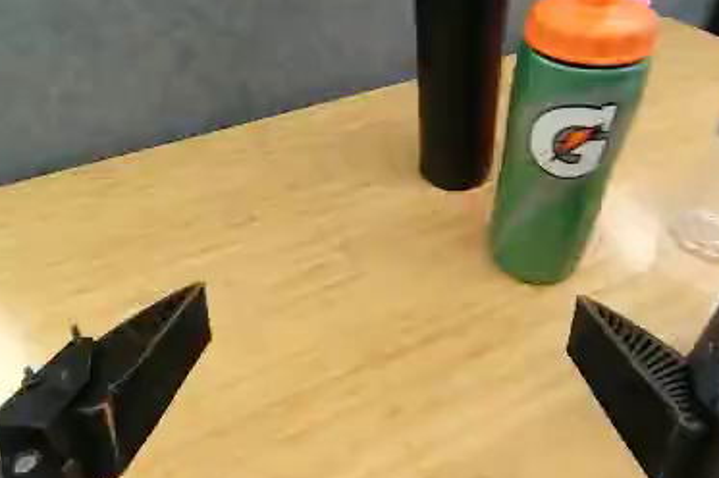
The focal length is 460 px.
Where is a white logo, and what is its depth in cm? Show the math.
Position in the image: (569, 135)
Edges: (531, 141), (608, 141)
Size in pixels = 608 − 531 = 77 px
Physical size ≈ 4.5 cm
Distance = focal length × physical size ÷ size in pixels = 460 × 4.5 ÷ 77 = 26.9 cm
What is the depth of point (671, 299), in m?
0.355
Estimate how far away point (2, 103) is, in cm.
46.7
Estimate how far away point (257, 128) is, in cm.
56.1
